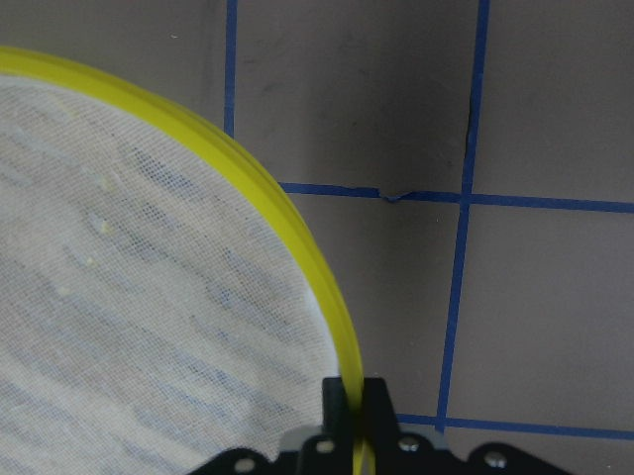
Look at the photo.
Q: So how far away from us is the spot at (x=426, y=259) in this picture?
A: 46.5 centimetres
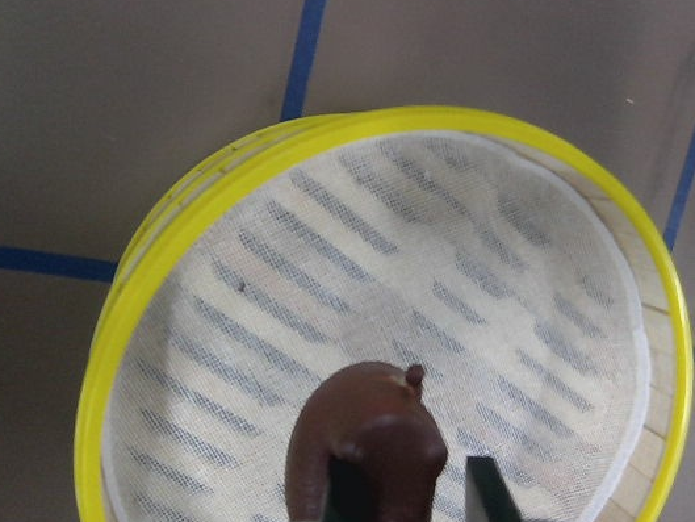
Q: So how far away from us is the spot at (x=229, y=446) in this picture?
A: 21.8 centimetres
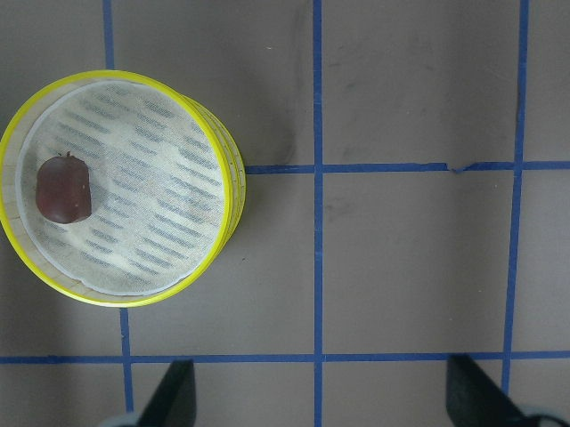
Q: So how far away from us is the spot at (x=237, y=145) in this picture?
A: 49.1 centimetres
